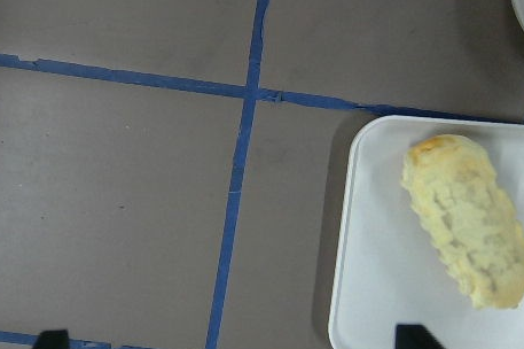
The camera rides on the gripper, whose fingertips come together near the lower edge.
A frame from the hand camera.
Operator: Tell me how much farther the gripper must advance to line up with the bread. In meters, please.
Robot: 0.253 m
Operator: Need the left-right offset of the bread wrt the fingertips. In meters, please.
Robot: 0.197 m right
